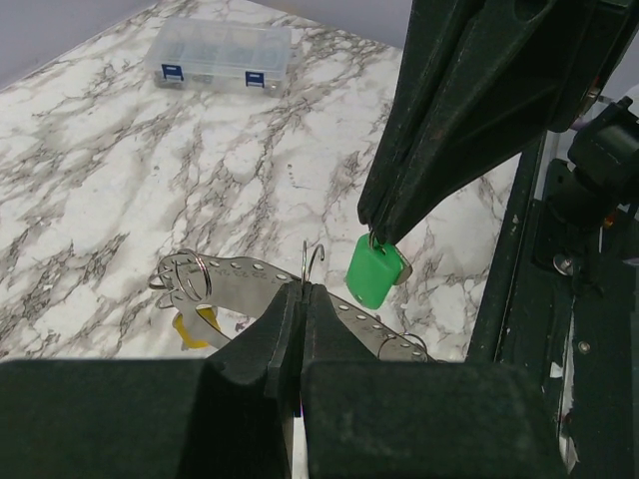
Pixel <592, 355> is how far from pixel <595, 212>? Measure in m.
0.169

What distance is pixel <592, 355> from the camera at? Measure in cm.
38.8

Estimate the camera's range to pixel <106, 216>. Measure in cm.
44.0

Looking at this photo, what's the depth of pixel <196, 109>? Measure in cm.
56.1

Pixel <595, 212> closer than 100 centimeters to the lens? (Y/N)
Y.

